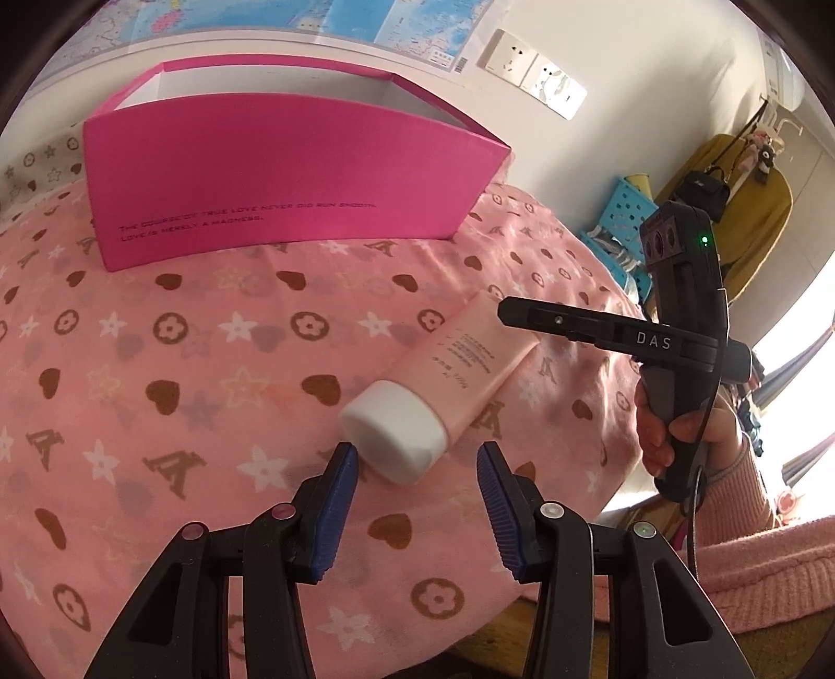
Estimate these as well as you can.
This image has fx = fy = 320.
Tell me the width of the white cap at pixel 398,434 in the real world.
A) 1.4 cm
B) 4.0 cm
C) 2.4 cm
B) 4.0 cm
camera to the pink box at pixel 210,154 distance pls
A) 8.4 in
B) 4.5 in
B) 4.5 in
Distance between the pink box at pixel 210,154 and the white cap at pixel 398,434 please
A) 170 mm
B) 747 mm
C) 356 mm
A) 170 mm
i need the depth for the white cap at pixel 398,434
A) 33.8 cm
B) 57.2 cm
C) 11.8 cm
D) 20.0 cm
C) 11.8 cm
